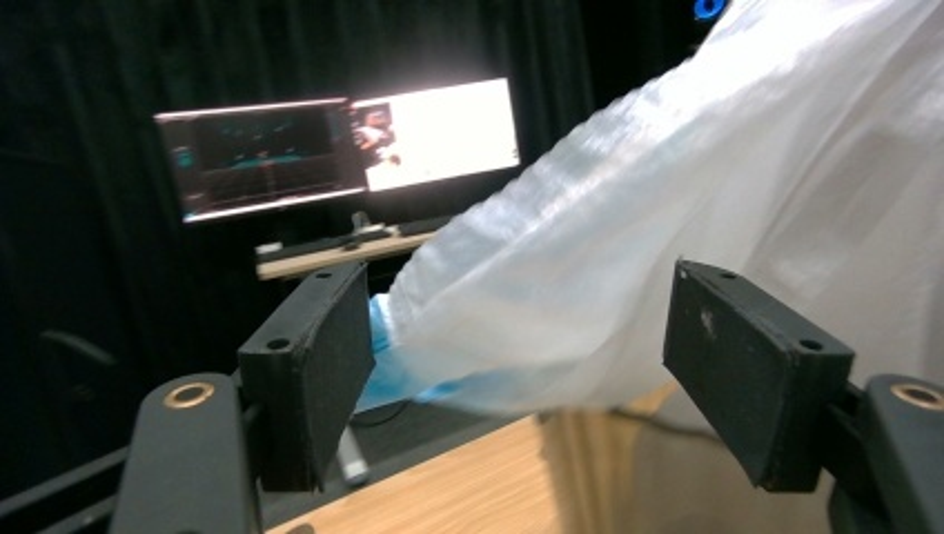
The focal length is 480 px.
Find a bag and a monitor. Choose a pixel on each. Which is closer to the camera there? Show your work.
Bag: pixel (758, 167), depth ~ 13.6 cm
Monitor: pixel (263, 159), depth ~ 161.3 cm
Compare the depths: 13.6 < 161.3
Closer to the camera: bag
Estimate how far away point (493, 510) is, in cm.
44.6
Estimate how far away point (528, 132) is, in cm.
224.9
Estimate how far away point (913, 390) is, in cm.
6.3
